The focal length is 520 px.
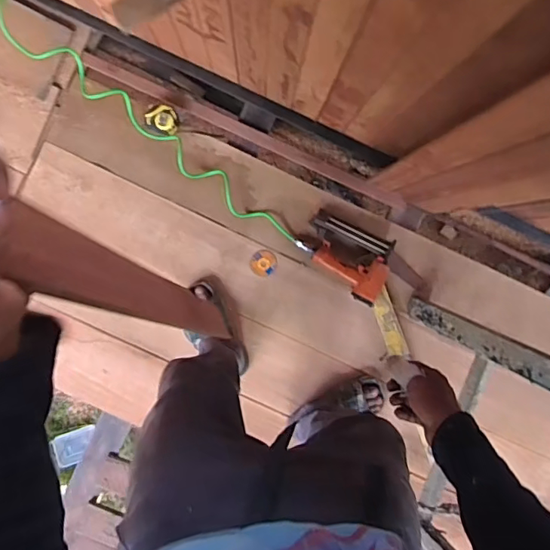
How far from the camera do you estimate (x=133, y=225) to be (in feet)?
4.325

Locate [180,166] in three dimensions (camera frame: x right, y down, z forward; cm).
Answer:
(-23.3, -26.8, 126.2)

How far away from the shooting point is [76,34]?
1263 mm

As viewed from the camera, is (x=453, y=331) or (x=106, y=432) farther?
(x=106, y=432)

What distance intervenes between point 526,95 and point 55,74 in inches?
44.45

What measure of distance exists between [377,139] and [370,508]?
742mm

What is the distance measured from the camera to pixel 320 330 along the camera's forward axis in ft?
4.517

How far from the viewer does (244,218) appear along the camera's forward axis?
52.02 inches

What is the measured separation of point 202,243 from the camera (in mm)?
1328

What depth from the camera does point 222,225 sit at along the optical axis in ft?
4.307

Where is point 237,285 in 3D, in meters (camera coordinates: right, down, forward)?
(-0.099, 0.027, 1.353)

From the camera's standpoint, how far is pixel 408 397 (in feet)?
2.334

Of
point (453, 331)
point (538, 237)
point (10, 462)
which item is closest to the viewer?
point (10, 462)

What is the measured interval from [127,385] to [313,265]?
1.942ft

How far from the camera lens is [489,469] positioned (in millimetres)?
597

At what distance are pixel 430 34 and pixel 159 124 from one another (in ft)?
2.639

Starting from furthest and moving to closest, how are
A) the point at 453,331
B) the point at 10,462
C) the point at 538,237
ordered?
the point at 538,237, the point at 453,331, the point at 10,462

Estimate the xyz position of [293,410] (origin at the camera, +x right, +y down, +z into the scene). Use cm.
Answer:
(5.0, 36.1, 139.2)

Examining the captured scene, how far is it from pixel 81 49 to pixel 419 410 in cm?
117.5

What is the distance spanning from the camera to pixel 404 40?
666mm

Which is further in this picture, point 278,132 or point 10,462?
point 278,132

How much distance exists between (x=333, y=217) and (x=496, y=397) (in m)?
0.720

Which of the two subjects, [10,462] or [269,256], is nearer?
[10,462]
